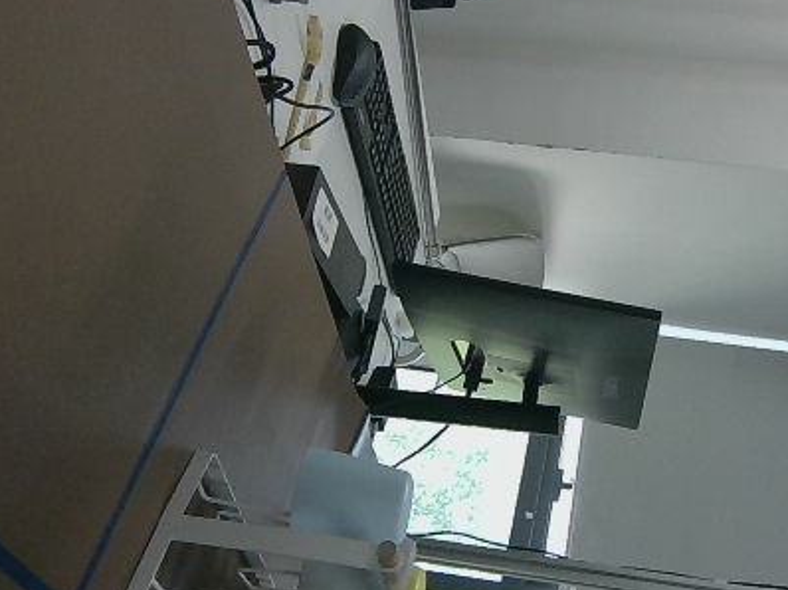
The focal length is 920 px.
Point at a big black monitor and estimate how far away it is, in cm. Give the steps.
Location: (517, 345)
Opposite edges: (415, 328), (648, 374)
Span in pixels = √((648 − 415)² + (374 − 328)²) = 237 px
Actual span ≈ 31.1 cm
Depth = focal length × actual span ÷ span in pixels = 920 × 31.1 ÷ 237 = 120.7 cm
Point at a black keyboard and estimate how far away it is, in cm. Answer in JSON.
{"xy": [359, 86], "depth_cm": 120.5}
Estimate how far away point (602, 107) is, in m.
2.496
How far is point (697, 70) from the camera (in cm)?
254.7
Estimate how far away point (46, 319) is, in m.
0.507
